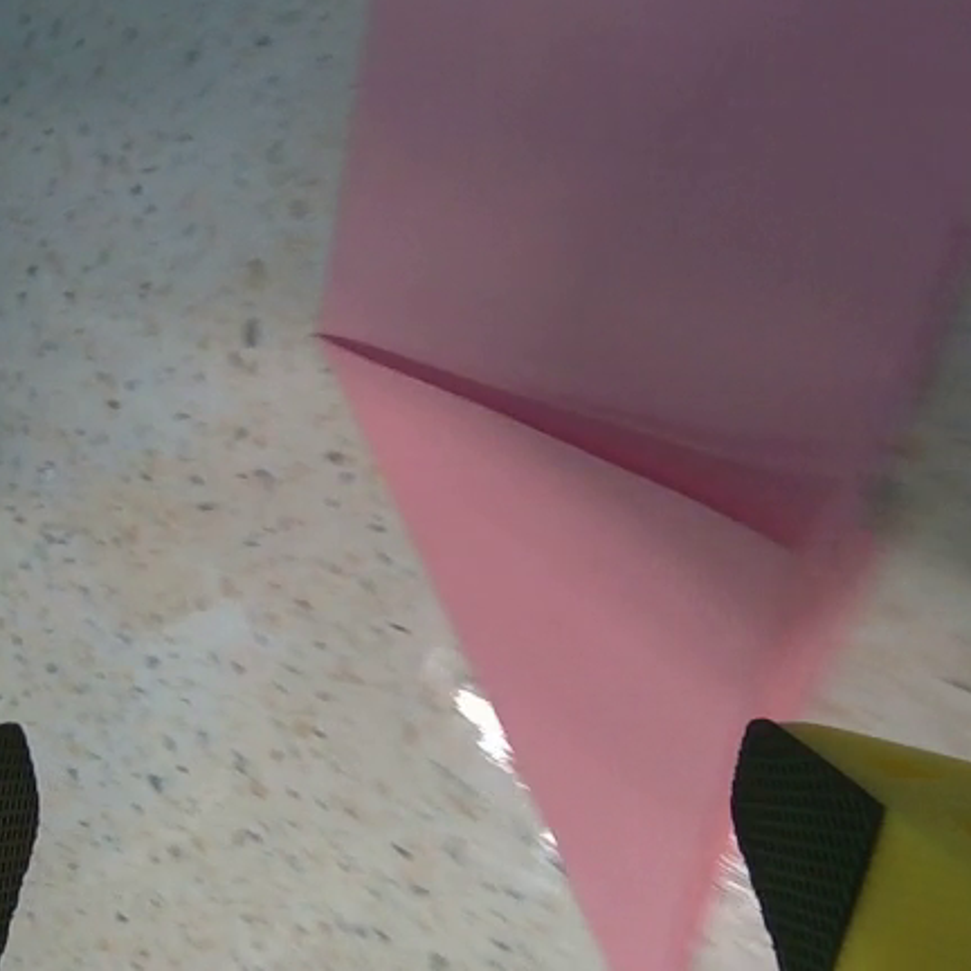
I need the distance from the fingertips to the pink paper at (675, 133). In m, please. 0.10 m
